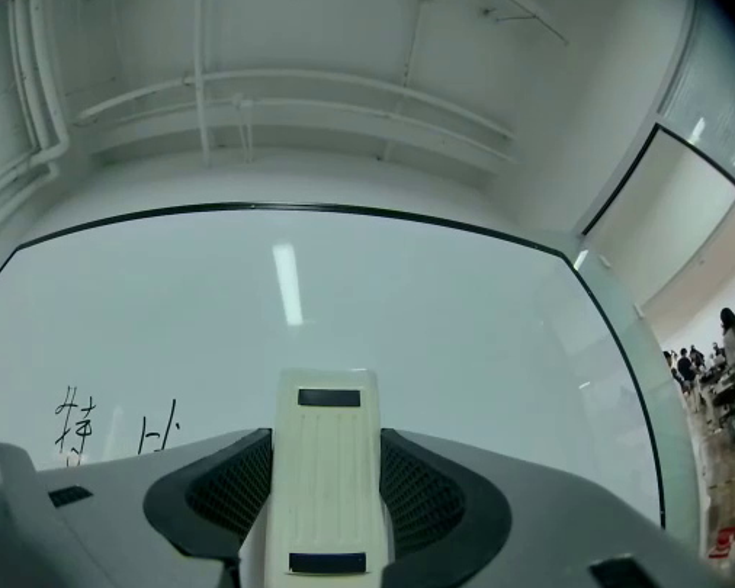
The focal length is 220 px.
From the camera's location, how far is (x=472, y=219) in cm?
145.4

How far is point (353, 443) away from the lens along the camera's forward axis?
3.67 inches

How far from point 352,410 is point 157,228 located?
0.306 meters

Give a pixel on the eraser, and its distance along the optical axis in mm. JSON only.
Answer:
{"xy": [329, 479], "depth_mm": 83}

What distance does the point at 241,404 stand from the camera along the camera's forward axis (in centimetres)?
10.9

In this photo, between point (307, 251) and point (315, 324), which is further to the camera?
point (307, 251)

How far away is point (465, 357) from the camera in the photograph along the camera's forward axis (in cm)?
17.0

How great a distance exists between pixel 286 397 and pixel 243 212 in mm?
238

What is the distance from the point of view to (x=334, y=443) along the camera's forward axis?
0.091 m

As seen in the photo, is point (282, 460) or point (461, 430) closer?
point (282, 460)

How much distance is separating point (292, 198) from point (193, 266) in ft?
3.292

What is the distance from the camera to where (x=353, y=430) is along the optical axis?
9.6cm

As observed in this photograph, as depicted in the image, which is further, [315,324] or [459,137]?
[459,137]

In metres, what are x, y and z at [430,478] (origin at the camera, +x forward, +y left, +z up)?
(0.061, -0.025, -0.063)

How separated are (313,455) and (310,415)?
0.020 metres

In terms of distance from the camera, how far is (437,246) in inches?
10.54

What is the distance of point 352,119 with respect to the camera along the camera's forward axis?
141.7cm

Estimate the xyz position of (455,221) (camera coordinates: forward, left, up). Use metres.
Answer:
(0.323, -0.133, 0.110)
